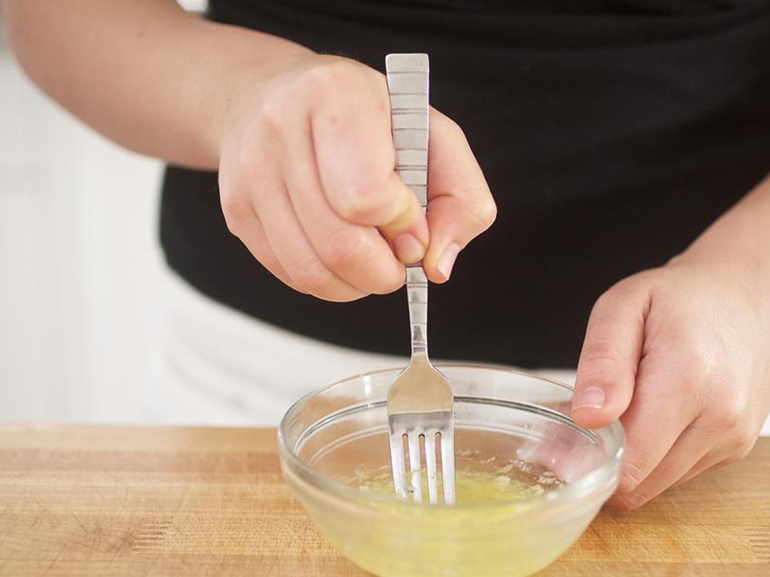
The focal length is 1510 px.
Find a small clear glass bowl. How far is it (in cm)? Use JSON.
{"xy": [461, 527], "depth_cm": 57.0}
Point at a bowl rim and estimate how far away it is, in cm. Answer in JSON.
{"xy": [546, 496], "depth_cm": 57.6}
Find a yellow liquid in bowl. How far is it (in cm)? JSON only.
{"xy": [461, 529], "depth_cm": 57.0}
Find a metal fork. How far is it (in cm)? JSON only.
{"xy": [419, 378], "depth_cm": 65.4}
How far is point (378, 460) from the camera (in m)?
0.696
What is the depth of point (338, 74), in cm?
56.2
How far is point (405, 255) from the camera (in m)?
0.589
